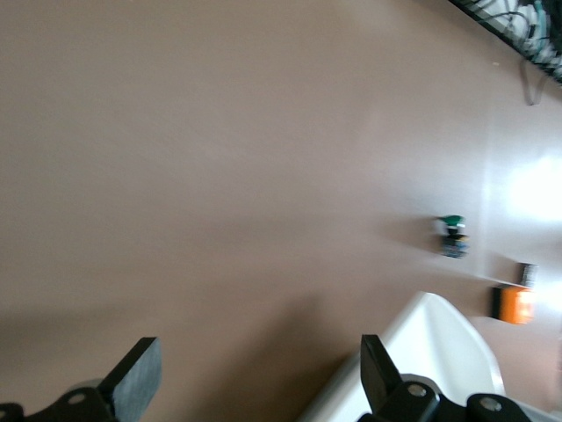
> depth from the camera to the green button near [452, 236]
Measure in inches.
25.9 inches.
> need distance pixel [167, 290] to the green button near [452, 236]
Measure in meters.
0.546 meters.
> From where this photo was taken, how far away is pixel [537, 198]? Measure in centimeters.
97.1 centimeters.
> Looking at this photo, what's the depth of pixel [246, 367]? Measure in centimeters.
41.3 centimeters.
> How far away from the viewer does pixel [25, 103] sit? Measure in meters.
0.267 meters.
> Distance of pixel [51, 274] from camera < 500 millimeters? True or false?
True.
